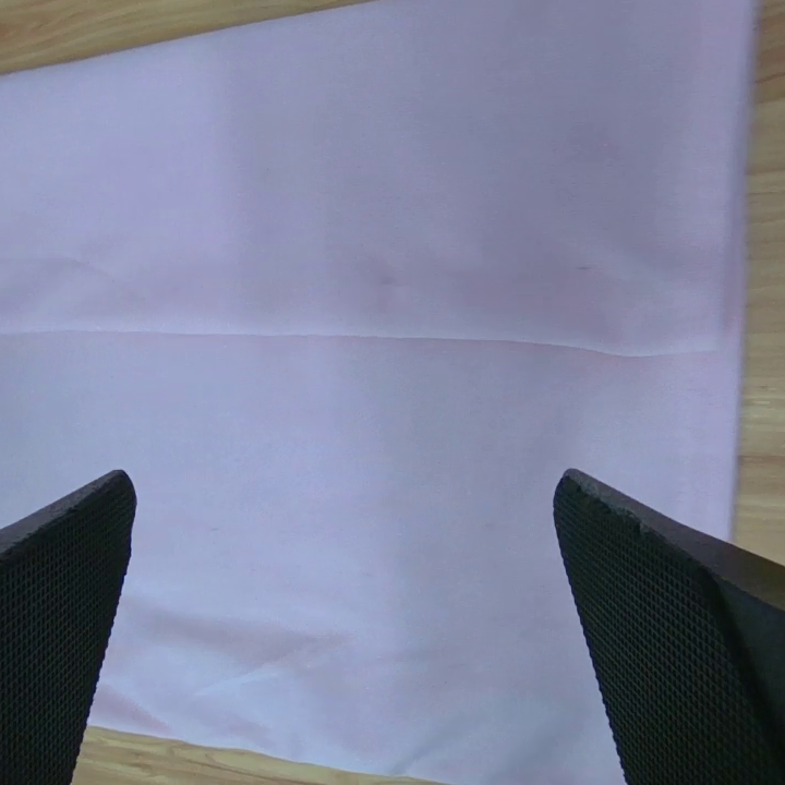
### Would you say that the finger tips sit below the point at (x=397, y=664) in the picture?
No.

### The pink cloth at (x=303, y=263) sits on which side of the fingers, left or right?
The answer is left.

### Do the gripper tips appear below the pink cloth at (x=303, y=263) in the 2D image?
Yes.

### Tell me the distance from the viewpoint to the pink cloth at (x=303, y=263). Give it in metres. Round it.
That's 0.28m.

